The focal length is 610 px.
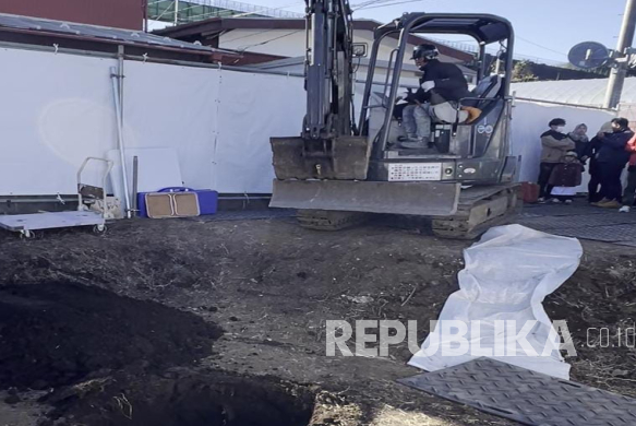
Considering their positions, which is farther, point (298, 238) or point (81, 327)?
point (298, 238)

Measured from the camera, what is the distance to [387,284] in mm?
6424

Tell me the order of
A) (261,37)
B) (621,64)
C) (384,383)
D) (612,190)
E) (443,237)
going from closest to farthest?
(384,383), (443,237), (612,190), (621,64), (261,37)

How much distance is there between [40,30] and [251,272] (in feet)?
20.5

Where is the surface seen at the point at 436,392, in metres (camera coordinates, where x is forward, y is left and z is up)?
(4.54, -0.86, -1.30)

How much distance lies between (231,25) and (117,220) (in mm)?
10820

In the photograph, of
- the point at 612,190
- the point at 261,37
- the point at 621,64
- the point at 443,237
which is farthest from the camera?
the point at 261,37

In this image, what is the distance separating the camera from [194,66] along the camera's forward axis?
9395 mm

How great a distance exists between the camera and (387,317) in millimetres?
6061

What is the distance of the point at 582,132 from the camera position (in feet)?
42.3

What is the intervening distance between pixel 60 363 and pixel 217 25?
48.1 ft

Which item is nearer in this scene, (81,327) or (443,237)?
(81,327)

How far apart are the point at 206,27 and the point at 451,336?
14606 millimetres

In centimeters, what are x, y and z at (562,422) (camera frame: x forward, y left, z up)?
(412, -157, -135)

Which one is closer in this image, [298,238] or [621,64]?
[298,238]

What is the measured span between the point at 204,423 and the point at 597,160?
1007 centimetres

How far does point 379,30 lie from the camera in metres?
8.01

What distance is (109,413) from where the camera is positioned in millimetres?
3908

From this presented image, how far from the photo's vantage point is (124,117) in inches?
348

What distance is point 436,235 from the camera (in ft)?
23.9

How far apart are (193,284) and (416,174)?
288cm

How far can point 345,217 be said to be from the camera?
7.79 metres

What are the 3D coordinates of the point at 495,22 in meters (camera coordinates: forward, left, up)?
(7.98, -2.29, 2.47)
